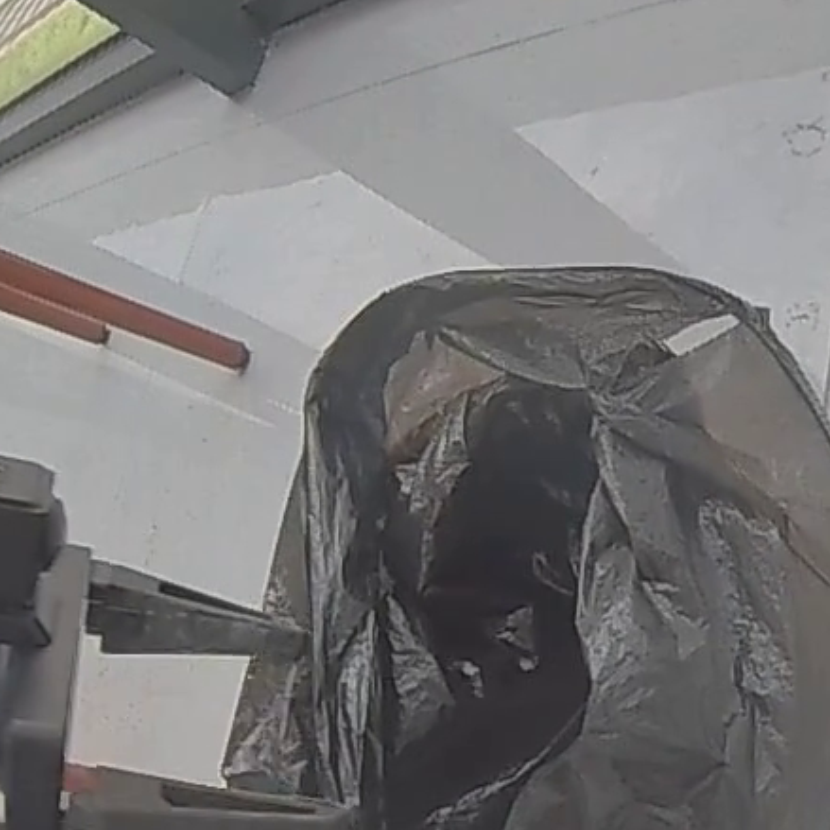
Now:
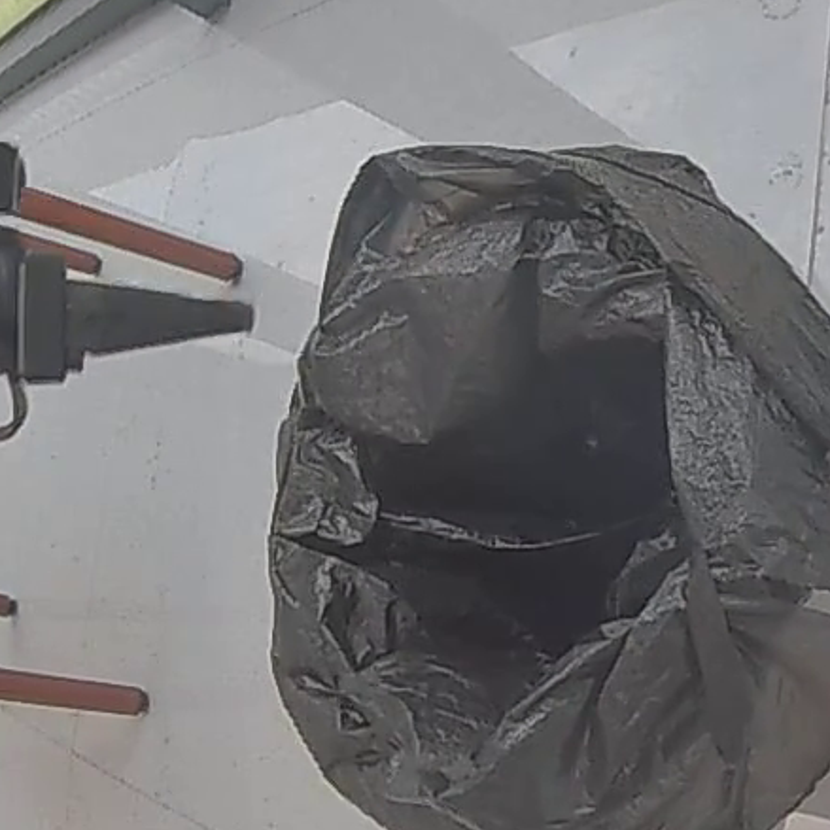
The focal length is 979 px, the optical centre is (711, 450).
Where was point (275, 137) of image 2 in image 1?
[294, 203]
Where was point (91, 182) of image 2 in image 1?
[111, 231]
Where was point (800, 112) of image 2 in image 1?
[820, 252]
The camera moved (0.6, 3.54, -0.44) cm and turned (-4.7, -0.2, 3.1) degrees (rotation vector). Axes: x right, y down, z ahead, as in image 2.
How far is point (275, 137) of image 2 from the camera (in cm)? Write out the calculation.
Same point in image 1: (294, 203)
Lens distortion: too large to triangulate
Estimated depth ~ 88.6 cm
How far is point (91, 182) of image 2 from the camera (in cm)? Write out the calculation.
Same point in image 1: (111, 231)
Lens distortion: too large to triangulate
Estimated depth ~ 111.9 cm
